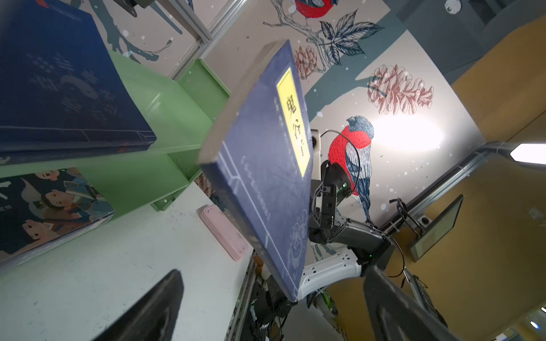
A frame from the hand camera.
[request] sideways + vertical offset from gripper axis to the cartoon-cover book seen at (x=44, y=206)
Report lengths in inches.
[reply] Left 9.7 inches / down 1.7 inches
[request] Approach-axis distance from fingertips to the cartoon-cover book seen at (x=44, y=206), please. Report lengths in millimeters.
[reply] 111 millimeters
